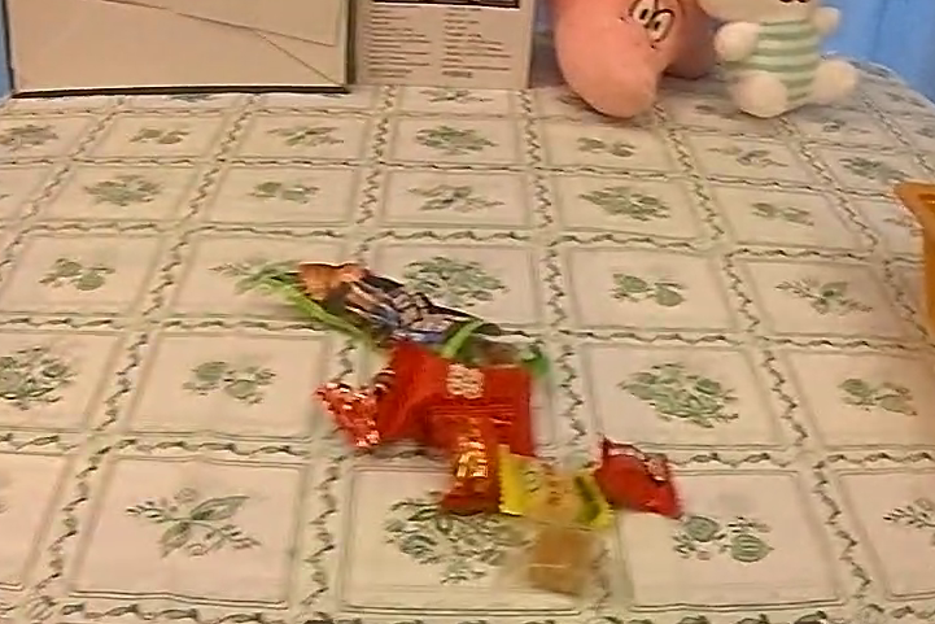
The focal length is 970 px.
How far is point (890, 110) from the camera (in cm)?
78.3
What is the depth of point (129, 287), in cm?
45.7
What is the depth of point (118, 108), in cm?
62.6
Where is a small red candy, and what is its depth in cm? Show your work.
Pixel: (632, 476)
Edge pixels: (596, 470), (674, 488)
Span in the image = √((674 - 596)² + (488 - 470)²) = 80 px
True span ≈ 3.2 cm
Distance from the camera = focal length · true span / span in the image = 970 · 3.2 / 80 = 38.8 cm
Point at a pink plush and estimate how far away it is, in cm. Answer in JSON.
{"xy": [625, 13], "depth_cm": 67.8}
